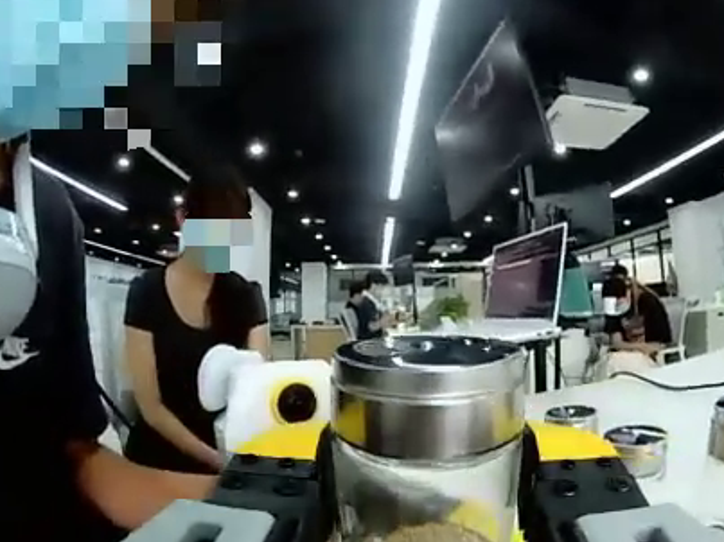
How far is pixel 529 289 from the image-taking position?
0.856m

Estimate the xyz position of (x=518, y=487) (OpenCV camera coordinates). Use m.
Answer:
(0.042, 0.064, 0.091)

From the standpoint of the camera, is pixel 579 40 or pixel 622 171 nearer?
pixel 579 40

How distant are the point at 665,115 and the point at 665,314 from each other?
106.86 inches

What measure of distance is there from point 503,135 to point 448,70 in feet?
8.652

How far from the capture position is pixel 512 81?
718mm

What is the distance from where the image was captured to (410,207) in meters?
6.173

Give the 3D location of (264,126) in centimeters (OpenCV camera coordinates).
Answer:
(-114.1, -159.9, 398.1)

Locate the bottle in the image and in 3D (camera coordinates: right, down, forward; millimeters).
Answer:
(428, 507), at (14, 60, 82)

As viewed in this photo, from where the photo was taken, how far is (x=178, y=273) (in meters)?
0.846

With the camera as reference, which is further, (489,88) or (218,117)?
(218,117)

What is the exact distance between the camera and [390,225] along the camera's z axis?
258.52 inches

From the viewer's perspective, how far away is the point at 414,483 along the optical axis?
83mm

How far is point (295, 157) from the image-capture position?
463.9cm

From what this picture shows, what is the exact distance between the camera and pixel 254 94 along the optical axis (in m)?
3.384

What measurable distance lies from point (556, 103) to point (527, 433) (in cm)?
318.2

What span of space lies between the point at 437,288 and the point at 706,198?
4772 mm

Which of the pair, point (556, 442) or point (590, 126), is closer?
point (556, 442)
